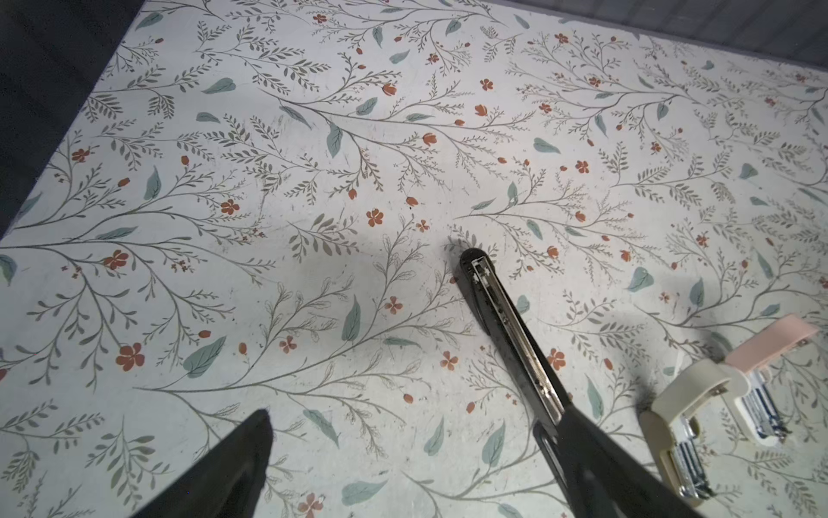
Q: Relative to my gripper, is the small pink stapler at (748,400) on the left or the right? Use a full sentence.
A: Horizontally, the small pink stapler at (748,400) is offset from the gripper to the right.
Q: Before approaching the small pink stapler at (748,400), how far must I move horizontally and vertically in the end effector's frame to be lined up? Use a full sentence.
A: To center the small pink stapler at (748,400) on the tool axis, the gripper moves 0.284 m to the right and 0.121 m down.
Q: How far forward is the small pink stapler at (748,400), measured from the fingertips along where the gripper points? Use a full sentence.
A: In the pointing direction, the distance still to close between the jaws and the small pink stapler at (748,400) is 0.104 m.
